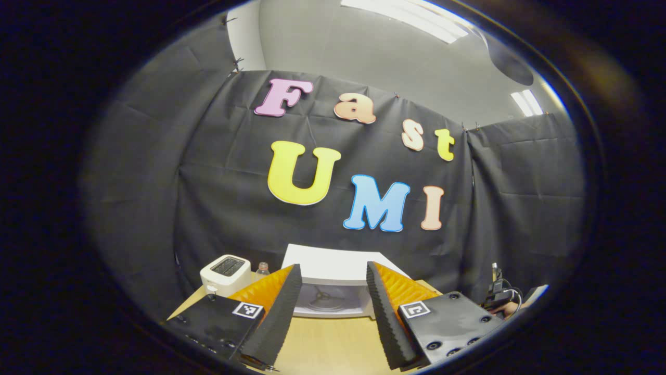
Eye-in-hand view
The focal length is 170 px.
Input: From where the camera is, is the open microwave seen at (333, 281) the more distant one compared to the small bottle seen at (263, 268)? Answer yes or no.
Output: no
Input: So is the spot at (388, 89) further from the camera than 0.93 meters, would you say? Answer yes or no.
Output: yes
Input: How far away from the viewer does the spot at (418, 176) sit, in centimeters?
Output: 93.5 centimeters
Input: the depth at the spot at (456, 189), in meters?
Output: 0.978 meters
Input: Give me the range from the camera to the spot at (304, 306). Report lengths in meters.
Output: 0.499 meters
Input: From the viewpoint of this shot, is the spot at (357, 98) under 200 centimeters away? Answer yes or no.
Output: yes
